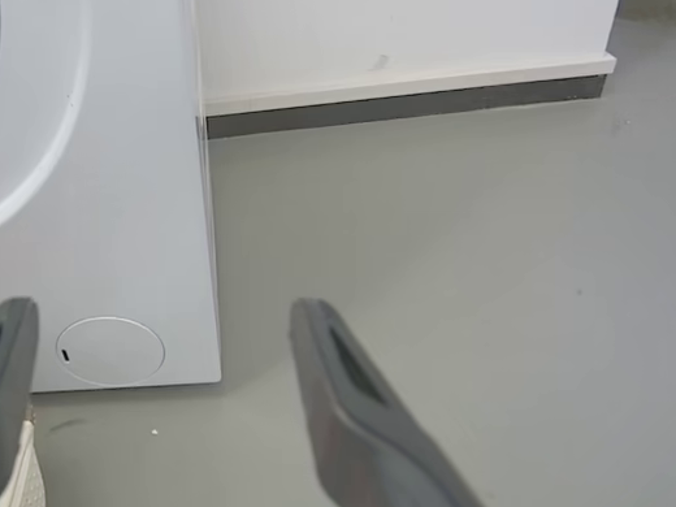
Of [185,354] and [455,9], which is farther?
[455,9]

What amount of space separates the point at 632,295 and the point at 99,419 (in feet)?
2.10

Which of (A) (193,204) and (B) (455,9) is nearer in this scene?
(A) (193,204)

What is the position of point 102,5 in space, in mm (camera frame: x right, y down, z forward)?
(-156, -169, 415)

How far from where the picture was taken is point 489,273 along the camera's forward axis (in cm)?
89.1

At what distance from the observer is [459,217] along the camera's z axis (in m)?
0.98

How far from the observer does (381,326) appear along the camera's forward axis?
31.94 inches

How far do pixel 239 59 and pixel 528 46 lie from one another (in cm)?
46.2

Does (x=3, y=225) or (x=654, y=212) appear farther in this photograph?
(x=654, y=212)

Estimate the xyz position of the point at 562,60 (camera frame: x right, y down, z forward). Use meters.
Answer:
(0.348, -0.313, 1.191)

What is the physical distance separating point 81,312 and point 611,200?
0.75 meters

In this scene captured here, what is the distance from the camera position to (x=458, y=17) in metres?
1.11

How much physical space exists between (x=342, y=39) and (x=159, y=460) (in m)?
0.74

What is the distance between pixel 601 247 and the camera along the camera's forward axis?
0.94m

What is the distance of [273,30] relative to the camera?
1054 millimetres

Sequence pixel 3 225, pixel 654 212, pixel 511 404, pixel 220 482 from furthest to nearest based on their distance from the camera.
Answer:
pixel 654 212, pixel 511 404, pixel 220 482, pixel 3 225

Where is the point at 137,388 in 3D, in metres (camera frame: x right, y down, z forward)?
(-0.227, 0.155, 0.707)

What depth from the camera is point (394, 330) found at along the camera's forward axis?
0.81m

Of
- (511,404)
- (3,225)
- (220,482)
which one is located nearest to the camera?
(3,225)

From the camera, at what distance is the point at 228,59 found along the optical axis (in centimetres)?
106.4

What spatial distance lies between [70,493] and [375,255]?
502 mm

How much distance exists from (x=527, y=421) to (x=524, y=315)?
0.515 feet

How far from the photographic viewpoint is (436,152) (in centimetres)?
111.4
